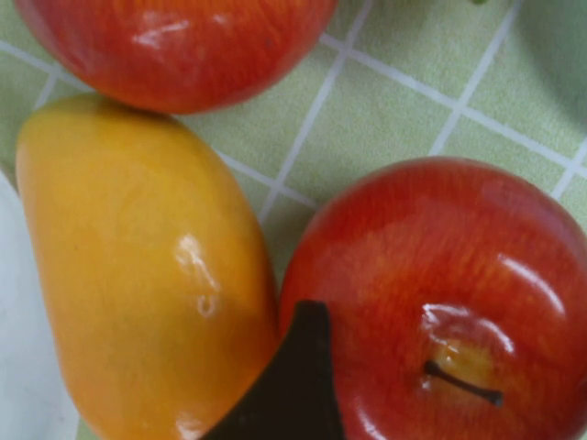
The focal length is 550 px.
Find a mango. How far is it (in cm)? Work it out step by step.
Pixel: (138, 274)
Endpoints: (42, 289), (262, 238)
Apparent size = sqrt((262 - 42)^2 + (289 - 238)^2) = 226 px
True size ≈ 5.8 cm
Depth = focal length * true size / apparent size = 550 * 5.8 / 226 = 14.1 cm
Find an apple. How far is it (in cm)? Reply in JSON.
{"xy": [440, 274], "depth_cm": 11.1}
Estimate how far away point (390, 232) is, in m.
0.12
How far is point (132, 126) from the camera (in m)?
0.14
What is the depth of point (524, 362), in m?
0.11
